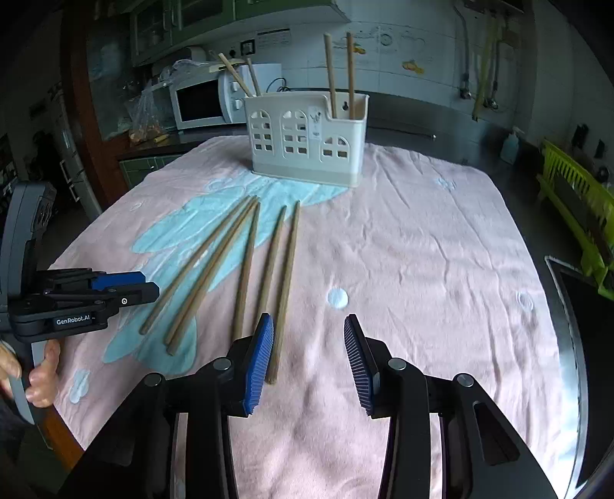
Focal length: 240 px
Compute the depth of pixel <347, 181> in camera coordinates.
0.349m
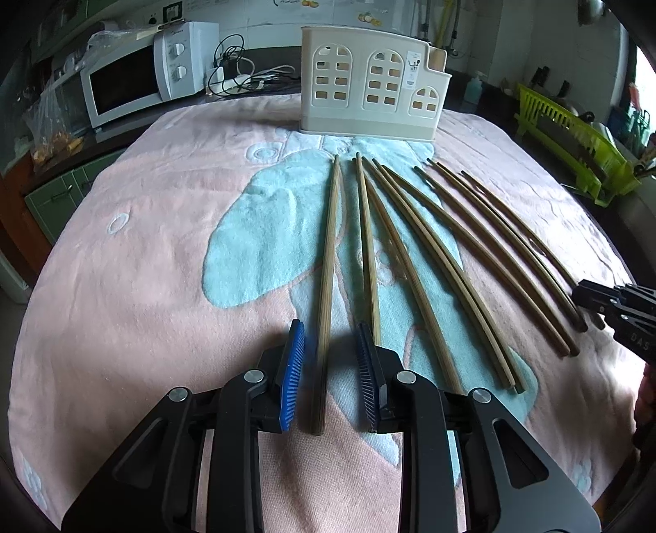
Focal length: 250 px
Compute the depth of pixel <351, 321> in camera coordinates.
0.135m
